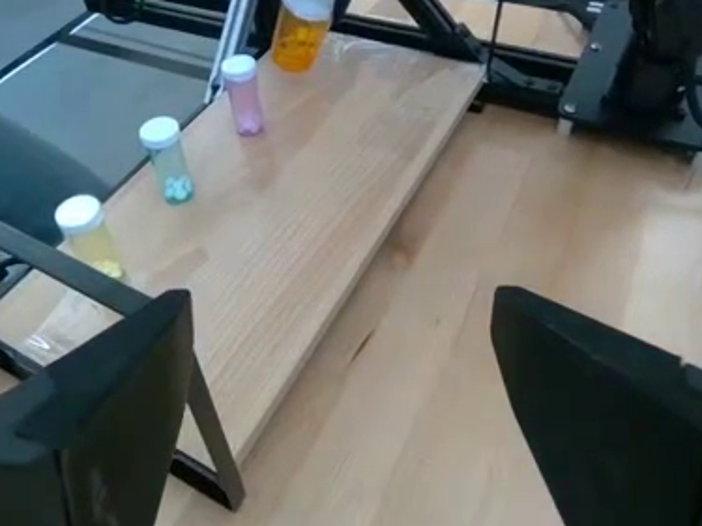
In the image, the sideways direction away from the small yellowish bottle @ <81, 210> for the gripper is right.
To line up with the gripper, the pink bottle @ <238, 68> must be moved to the right in this image.
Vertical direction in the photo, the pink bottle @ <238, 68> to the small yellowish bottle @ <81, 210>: down.
